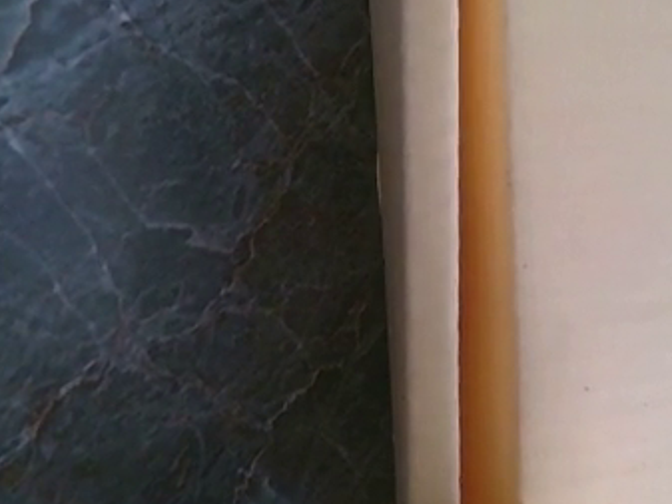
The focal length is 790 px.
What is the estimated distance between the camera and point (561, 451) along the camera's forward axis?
0.10 m

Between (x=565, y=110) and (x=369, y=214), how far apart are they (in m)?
0.04

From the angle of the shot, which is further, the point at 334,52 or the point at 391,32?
the point at 334,52

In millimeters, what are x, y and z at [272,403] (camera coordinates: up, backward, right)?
(-21, -108, -9)

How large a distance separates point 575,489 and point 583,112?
47mm

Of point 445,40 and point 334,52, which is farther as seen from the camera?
point 334,52

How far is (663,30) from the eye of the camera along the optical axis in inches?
3.67

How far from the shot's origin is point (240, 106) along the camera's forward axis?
0.333ft

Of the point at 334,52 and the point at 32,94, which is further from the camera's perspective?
the point at 334,52

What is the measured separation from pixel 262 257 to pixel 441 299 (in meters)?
0.03

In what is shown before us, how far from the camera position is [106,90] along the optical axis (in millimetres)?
90

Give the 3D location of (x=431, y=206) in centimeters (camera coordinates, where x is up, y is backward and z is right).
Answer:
(0.5, -8.4, 1.0)

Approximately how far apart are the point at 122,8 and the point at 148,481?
5.5 centimetres

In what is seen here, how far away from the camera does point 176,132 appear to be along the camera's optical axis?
96mm

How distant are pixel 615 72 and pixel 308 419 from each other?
62 mm

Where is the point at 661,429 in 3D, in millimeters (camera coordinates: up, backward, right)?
(-23, -99, 43)

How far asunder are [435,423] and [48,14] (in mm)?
60

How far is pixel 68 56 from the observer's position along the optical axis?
87 millimetres

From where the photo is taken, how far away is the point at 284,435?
4.32 inches

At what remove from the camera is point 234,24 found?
0.10 metres

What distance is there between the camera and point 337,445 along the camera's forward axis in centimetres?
11.7
